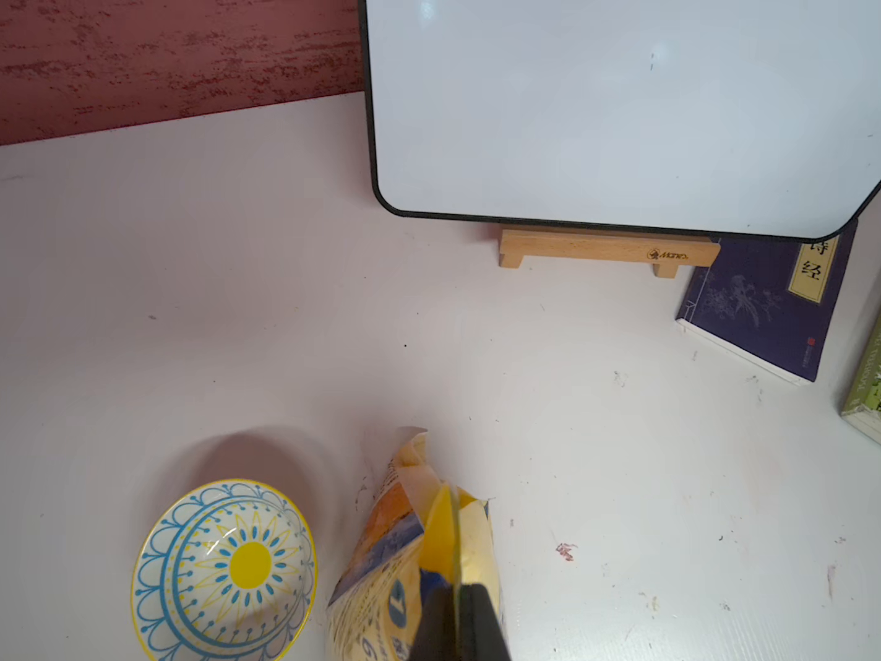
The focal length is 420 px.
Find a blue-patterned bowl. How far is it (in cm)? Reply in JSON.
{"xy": [224, 576], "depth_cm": 31.9}
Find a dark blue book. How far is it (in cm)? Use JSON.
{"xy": [761, 300], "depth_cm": 40.7}
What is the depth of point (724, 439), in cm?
38.0
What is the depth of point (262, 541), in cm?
32.7
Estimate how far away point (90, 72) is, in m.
0.387
